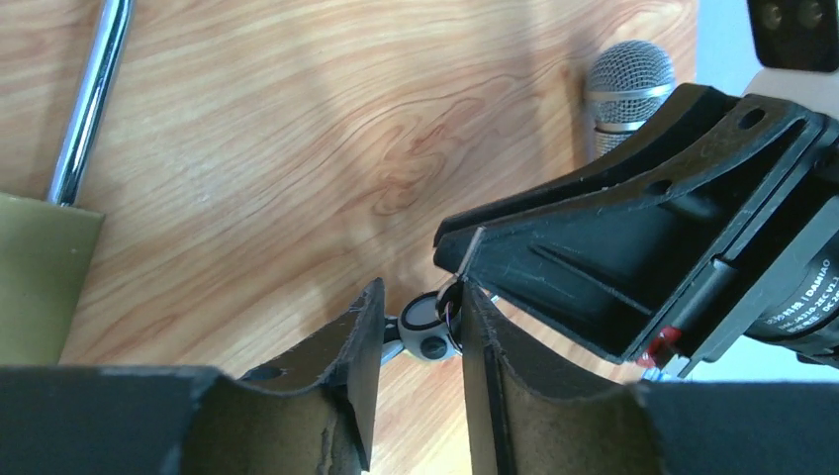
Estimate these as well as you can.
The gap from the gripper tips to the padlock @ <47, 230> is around ten centimetres.
